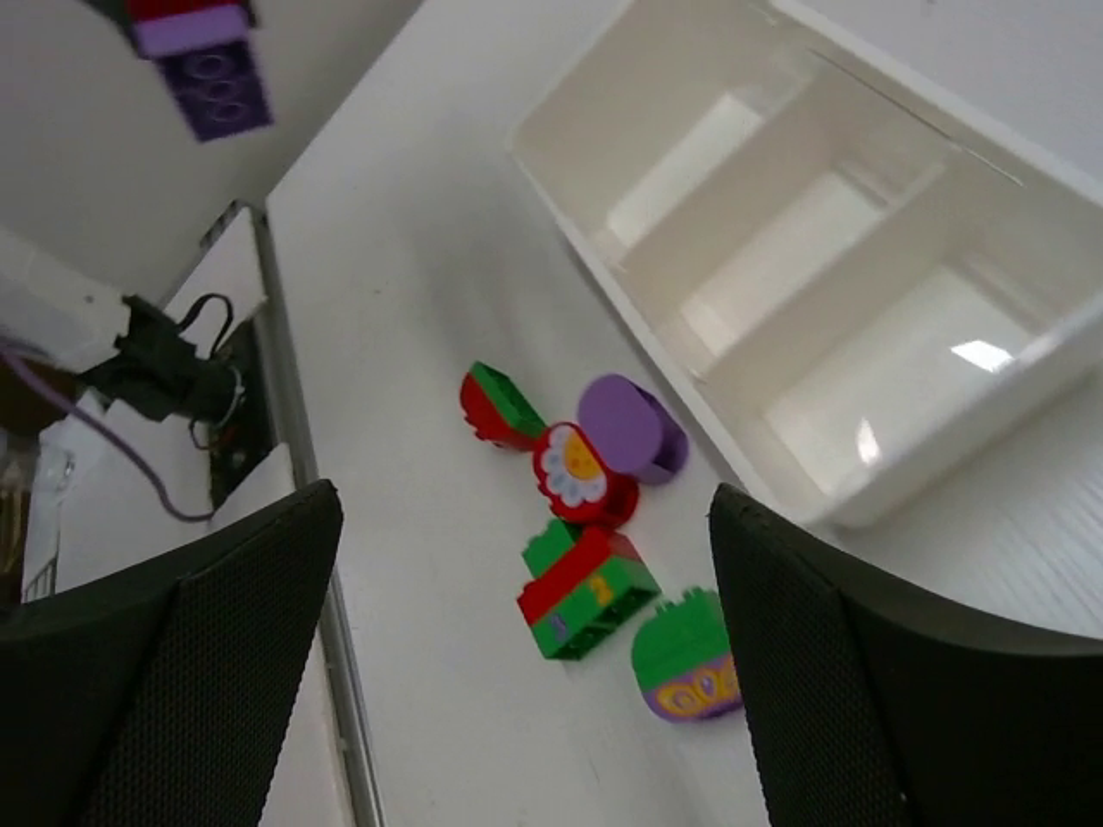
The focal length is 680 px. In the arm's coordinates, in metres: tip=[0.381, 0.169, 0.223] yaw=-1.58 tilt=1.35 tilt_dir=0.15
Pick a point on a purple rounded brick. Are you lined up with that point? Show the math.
Purple rounded brick: at (638, 438)
Spot straight below the gripper: (810, 610)
Error right in the image ≈ -0.067 m
Error up in the image ≈ 0.089 m
Image right, in the arm's axes = (cos(yaw), sin(yaw)) = (cos(-1.58), sin(-1.58)) = (-0.009, -1.000)
Image up, in the arm's axes = (-sin(yaw), cos(yaw)) = (1.000, -0.009)
Move = error right × image right + error up × image up = -0.067 × (-0.009, -1.000) + 0.089 × (1.000, -0.009) = (0.090, 0.066) m
Goal = tip + move = (0.381, 0.169) + (0.090, 0.066) = (0.471, 0.235) m
Length of the move = √(0.090² + 0.066²) = 0.112 m
Lined up (within 0.02 m)? 0.112 ≥ 0.02, so no
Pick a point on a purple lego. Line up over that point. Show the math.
Purple lego: at (216, 85)
Spot straight below the gripper: (810, 610)
Error right in the image ≈ -0.105 m
Error up in the image ≈ 0.157 m
Image right, in the arm's axes = (cos(yaw), sin(yaw)) = (cos(-1.58), sin(-1.58)) = (-0.009, -1.000)
Image up, in the arm's axes = (-sin(yaw), cos(yaw)) = (1.000, -0.009)
Move = error right × image right + error up × image up = -0.105 × (-0.009, -1.000) + 0.157 × (1.000, -0.009) = (0.158, 0.104) m
Goal = tip + move = (0.381, 0.169) + (0.158, 0.104) = (0.539, 0.273) m
Length of the move = √(0.158² + 0.104²) = 0.189 m
Lined up before the move (within 0.02 m)? 0.189 ≥ 0.02, so no
